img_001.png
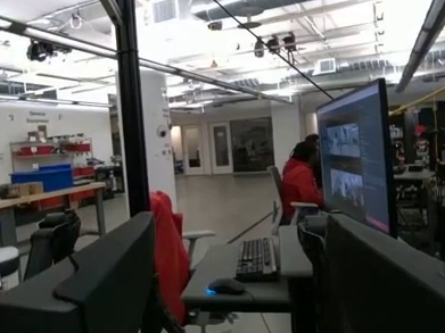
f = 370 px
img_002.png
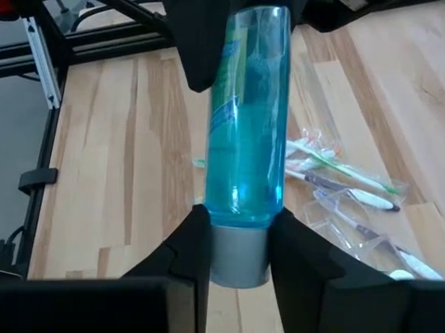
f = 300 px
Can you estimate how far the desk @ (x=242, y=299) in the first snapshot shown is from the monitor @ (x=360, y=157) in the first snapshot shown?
0.56 m
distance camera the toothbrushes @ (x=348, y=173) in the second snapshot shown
0.40 m
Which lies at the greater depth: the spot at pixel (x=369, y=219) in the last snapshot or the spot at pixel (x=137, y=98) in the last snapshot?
The spot at pixel (x=137, y=98) in the last snapshot
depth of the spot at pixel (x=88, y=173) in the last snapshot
0.46 m
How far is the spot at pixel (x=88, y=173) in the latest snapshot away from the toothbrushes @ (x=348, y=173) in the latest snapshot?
0.37 m
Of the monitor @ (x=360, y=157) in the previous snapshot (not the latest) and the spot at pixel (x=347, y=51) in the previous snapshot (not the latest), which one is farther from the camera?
The spot at pixel (x=347, y=51) in the previous snapshot (not the latest)
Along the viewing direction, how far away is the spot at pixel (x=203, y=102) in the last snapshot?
0.50 m
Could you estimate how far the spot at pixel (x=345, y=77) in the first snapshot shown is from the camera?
5.57 m
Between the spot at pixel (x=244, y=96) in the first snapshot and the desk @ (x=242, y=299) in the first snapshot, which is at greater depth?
The spot at pixel (x=244, y=96) in the first snapshot
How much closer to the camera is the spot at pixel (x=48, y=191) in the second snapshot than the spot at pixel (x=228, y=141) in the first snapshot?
5.18 m
